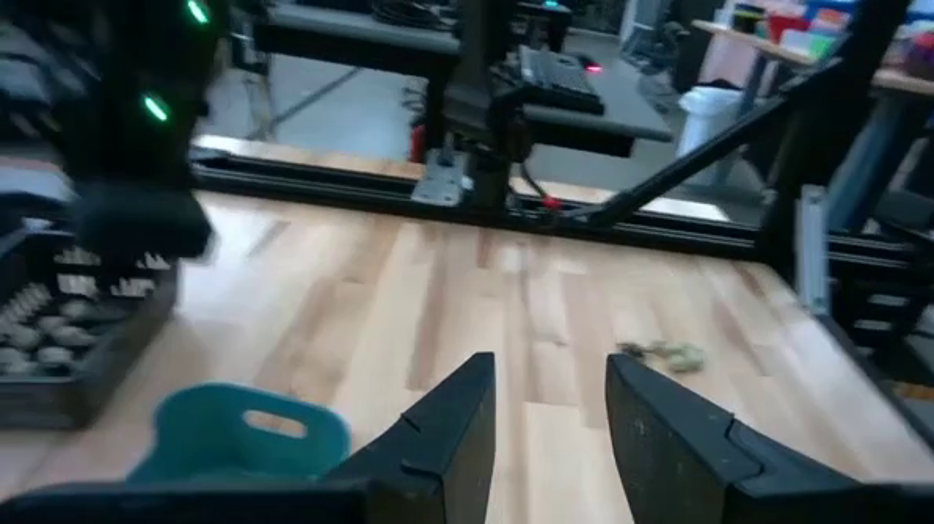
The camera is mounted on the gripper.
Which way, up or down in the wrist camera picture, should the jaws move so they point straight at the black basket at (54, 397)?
down

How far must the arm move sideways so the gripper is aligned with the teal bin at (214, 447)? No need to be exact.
left by 17 cm

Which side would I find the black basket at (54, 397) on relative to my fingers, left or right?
left

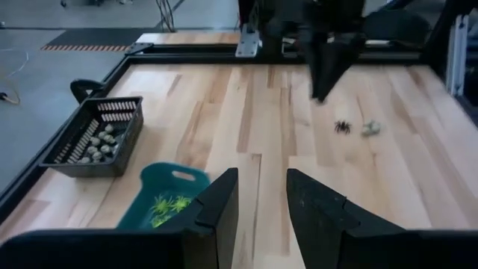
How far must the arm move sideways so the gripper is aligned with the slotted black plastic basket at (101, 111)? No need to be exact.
left by 28 cm

